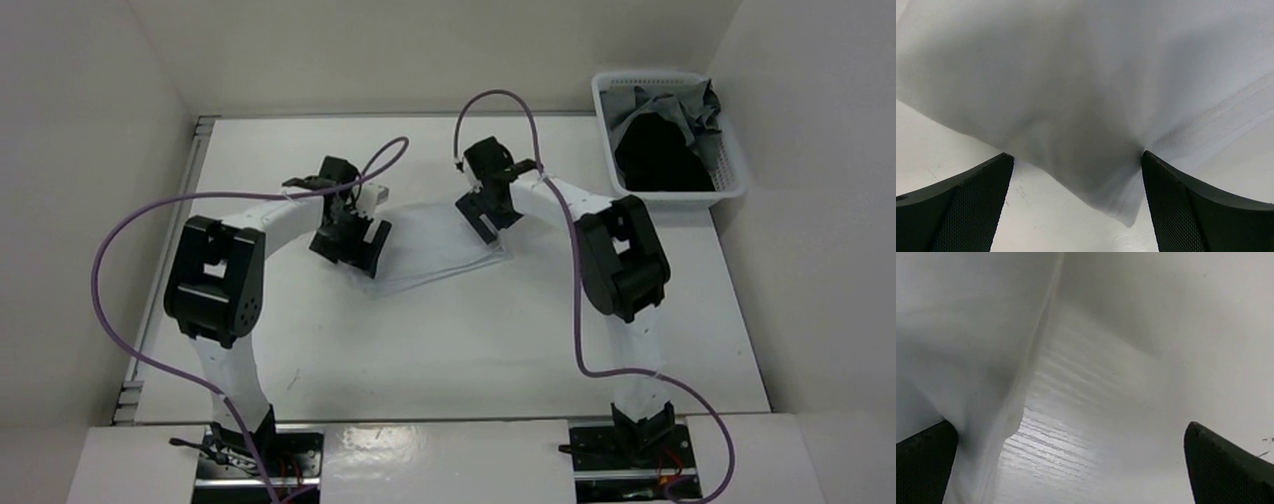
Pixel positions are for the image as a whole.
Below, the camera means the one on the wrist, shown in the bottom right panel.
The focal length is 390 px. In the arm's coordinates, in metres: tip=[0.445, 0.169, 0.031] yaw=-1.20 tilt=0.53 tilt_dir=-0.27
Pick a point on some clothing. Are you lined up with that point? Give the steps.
Clothing: pixel (896, 314)
Spot straight below the gripper: (1056, 406)
Error right in the picture ≈ -0.054 m
Error up in the picture ≈ 0.047 m
Picture right, in the arm's axes = (cos(yaw), sin(yaw)) = (cos(-1.20), sin(-1.20)) = (0.362, -0.932)
Picture up, in the arm's axes = (-sin(yaw), cos(yaw)) = (0.932, 0.362)
Move = error right × picture right + error up × picture up = -0.054 × (0.362, -0.932) + 0.047 × (0.932, 0.362) = (0.024, 0.067) m
Target = tip + move = (0.445, 0.169) + (0.024, 0.067) = (0.469, 0.236) m
Length of the move = √(0.024² + 0.067²) = 0.071 m
Lined up (within 0.02 m)? 0.071 ≥ 0.02, so no
